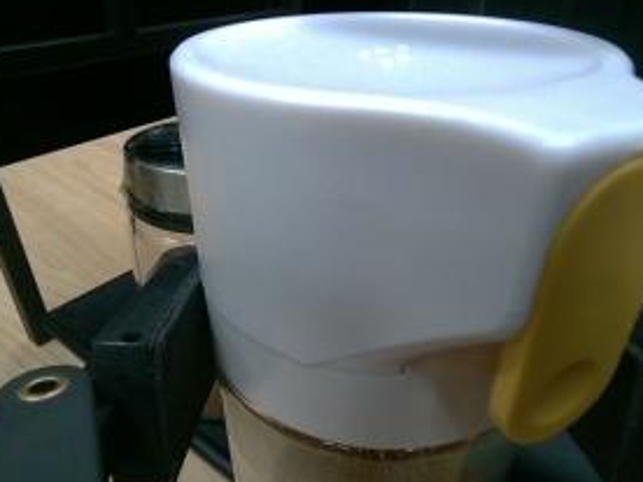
How far is the point at (122, 43) located from the point at (110, 250) (cm)? approx. 13.1 cm
Find the real distance, not the image one, between the point at (520, 471) and the point at (94, 47). Use cm. approx. 22.8 cm
Which is the more faraway one, the point at (520, 471) or the point at (26, 217)? the point at (26, 217)
